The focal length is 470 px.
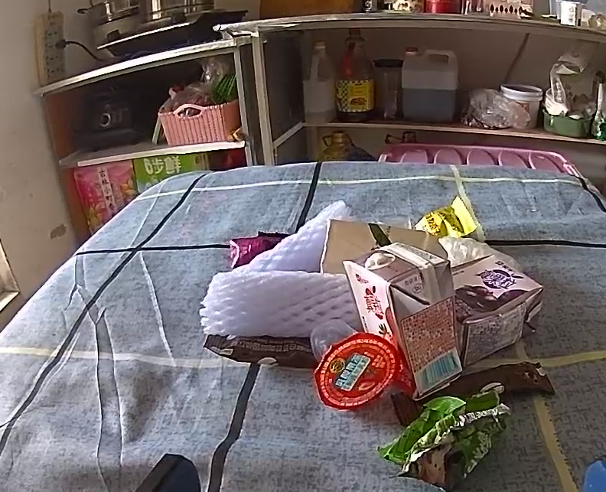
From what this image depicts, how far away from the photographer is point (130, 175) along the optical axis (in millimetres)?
1389

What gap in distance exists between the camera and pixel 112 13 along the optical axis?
1.36 meters

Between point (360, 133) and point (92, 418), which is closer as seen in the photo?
point (92, 418)

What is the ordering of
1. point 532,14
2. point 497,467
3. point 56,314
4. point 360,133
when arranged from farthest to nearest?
point 360,133
point 532,14
point 56,314
point 497,467

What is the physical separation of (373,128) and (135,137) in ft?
2.39

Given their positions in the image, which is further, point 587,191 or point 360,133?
point 360,133

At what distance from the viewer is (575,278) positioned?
32.7 centimetres

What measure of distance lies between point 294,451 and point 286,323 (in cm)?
8.4

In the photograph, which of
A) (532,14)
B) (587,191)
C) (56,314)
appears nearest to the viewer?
(56,314)

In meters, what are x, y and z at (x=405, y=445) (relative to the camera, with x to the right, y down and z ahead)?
(0.048, 0.097, 0.209)

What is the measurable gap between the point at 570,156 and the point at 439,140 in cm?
41.4

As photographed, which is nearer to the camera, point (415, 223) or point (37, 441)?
point (37, 441)

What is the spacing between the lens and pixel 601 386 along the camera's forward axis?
0.733 ft

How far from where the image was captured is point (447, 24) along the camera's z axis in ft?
3.33

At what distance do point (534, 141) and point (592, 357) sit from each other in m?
1.20

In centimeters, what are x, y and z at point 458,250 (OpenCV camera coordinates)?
(11.7, 0.2, 34.2)

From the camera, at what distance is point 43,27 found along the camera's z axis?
1188 mm

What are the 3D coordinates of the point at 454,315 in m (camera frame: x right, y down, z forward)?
(0.080, 0.036, 0.236)

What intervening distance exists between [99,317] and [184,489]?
0.977 ft

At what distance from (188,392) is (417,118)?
1.22 meters

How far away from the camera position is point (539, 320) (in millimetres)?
290

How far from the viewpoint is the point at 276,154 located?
1.25m

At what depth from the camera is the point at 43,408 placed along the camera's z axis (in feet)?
0.89
